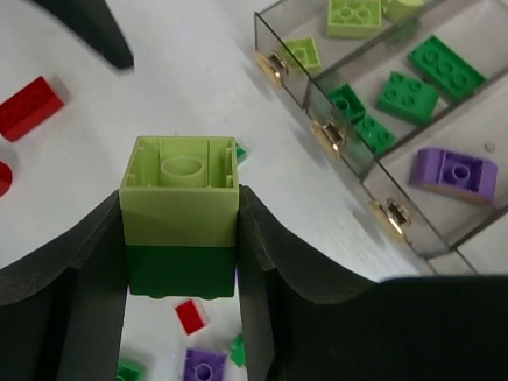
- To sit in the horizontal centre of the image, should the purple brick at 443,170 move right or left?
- Left
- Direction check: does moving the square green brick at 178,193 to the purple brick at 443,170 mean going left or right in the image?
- Right
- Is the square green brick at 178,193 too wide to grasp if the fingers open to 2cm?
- Yes
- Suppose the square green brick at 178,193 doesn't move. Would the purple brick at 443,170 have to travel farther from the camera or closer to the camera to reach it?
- Closer
